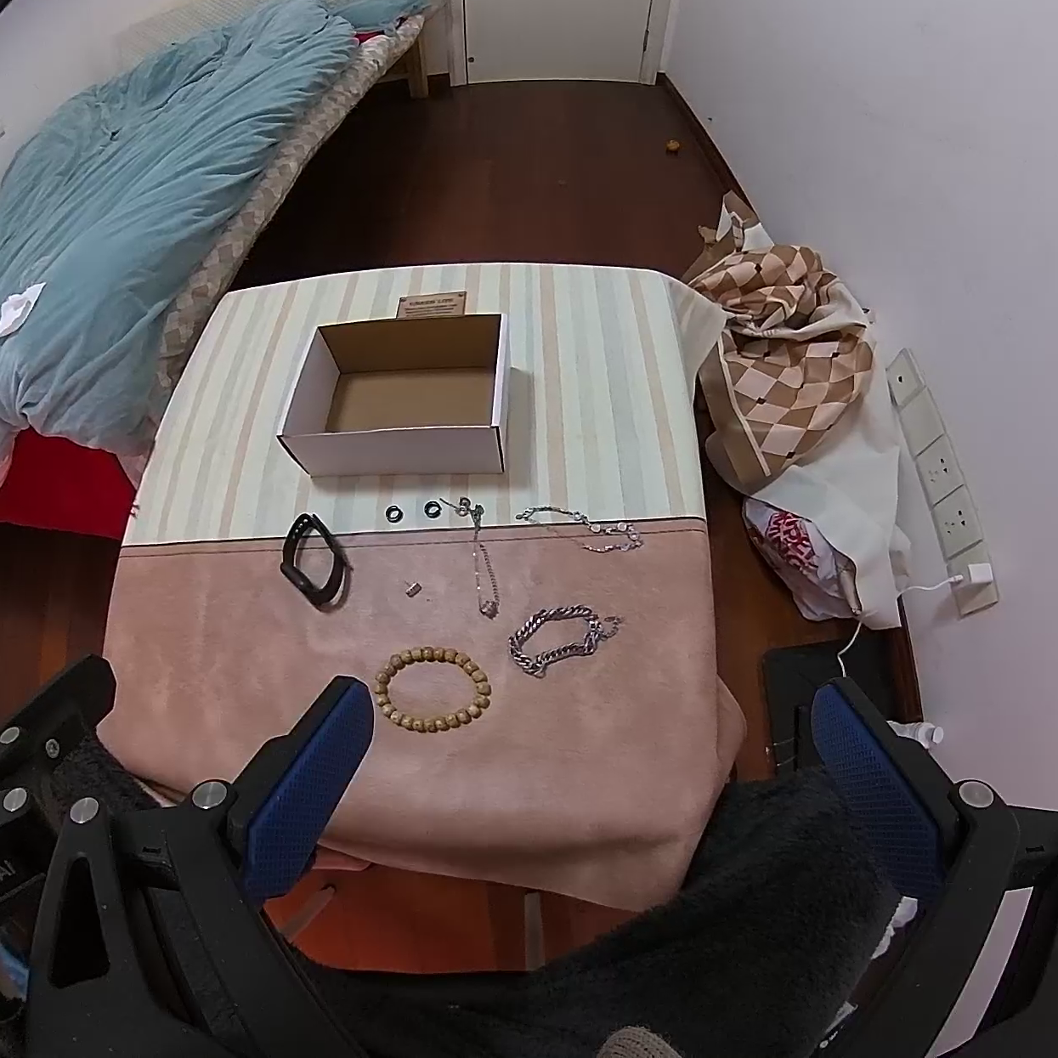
- Planning a pinch grasp: is the tiny charm at pixel x=598, y=626 narrower than the 0.02 meters finger gap?
- nope
- Please, the length of the tiny charm at pixel x=598, y=626? Measure in meters.
- about 0.071 meters
- How much is the distance from the white cardboard box at pixel x=395, y=396 to the tiny charm at pixel x=598, y=626? Measure in meters.
- about 0.278 meters
